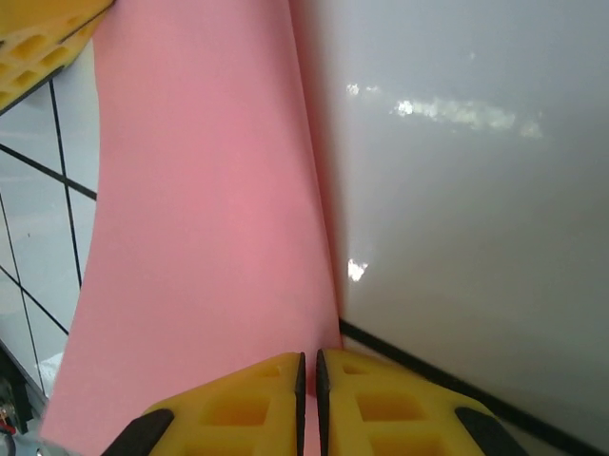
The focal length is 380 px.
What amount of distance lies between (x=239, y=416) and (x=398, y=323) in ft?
0.121

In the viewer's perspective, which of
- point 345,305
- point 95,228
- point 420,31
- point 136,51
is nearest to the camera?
point 420,31

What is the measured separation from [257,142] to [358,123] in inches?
1.10

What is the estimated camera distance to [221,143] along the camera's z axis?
99mm

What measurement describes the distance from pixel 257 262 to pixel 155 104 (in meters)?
0.057

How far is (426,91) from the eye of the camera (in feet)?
0.211

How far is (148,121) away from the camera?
0.116m

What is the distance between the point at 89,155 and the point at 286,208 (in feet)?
0.325

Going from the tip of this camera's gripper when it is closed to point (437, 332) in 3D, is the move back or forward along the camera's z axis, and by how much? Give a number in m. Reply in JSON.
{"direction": "back", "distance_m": 0.018}

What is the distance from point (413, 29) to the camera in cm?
6.3

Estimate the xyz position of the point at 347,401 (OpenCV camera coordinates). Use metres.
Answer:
(0.008, 0.030, 0.066)

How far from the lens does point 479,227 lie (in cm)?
6.5

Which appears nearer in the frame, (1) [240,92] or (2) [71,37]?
(1) [240,92]

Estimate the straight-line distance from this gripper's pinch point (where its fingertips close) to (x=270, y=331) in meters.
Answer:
0.018

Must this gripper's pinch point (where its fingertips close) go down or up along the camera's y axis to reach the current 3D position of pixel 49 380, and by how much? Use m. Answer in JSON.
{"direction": "down", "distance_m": 0.075}

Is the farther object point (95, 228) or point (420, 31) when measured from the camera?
point (95, 228)

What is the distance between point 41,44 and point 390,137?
0.100 metres

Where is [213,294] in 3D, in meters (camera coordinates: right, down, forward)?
(-0.028, 0.020, 0.118)

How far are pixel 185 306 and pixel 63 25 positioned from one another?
0.297ft

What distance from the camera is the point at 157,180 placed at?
0.398 ft

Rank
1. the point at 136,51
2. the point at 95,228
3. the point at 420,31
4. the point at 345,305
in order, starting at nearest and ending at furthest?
the point at 420,31
the point at 345,305
the point at 136,51
the point at 95,228

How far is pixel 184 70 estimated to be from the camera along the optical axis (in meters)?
0.100

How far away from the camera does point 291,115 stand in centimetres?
8.3

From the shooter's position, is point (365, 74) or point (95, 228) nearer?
point (365, 74)

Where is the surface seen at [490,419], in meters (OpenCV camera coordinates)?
(0.030, 0.030, 0.059)

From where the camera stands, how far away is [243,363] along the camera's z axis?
117mm

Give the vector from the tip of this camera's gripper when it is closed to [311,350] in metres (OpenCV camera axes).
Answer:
(0.000, -0.004, 0.004)
